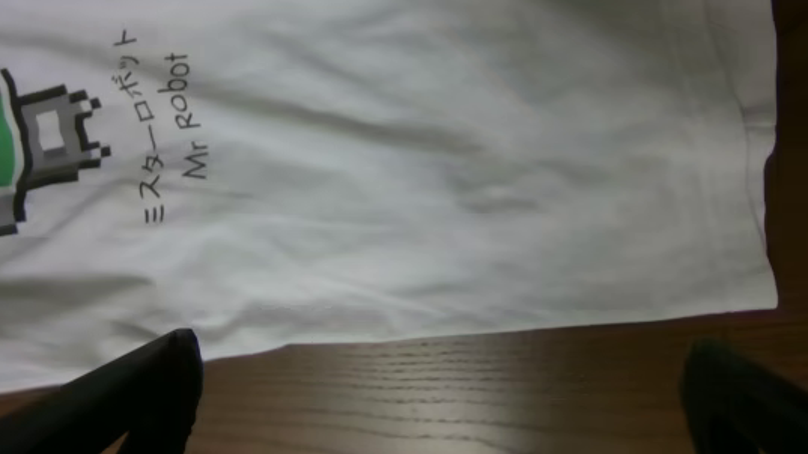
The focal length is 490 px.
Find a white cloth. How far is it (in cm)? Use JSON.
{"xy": [477, 98], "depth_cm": 24.3}
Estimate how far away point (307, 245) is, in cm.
26.3
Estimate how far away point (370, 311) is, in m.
0.26
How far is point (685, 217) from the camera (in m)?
0.23
